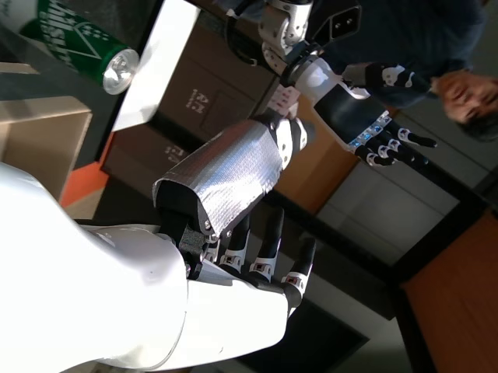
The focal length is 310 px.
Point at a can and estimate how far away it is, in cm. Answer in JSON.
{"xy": [63, 34], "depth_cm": 29.3}
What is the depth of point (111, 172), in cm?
236.0
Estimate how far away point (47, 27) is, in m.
0.29
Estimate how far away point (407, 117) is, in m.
2.19
